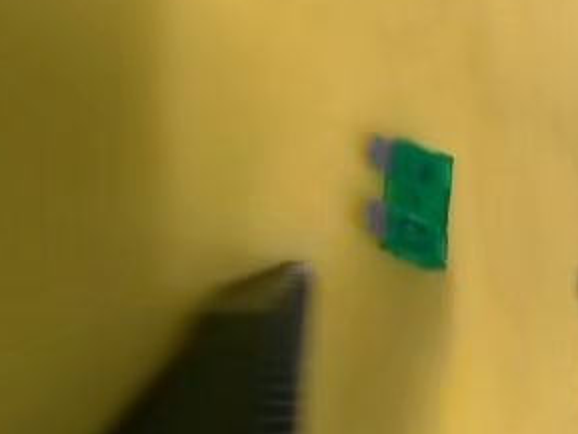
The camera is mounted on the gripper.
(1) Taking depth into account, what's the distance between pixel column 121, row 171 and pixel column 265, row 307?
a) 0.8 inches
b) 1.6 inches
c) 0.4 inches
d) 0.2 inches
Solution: a
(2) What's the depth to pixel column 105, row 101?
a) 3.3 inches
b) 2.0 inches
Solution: a
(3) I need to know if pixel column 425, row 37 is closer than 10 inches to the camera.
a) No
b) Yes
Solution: b
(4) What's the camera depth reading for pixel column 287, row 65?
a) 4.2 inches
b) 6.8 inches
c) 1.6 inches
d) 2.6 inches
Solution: a
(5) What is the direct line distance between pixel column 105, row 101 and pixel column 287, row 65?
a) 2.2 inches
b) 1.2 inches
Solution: b
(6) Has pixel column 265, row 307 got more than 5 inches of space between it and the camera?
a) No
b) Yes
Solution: a
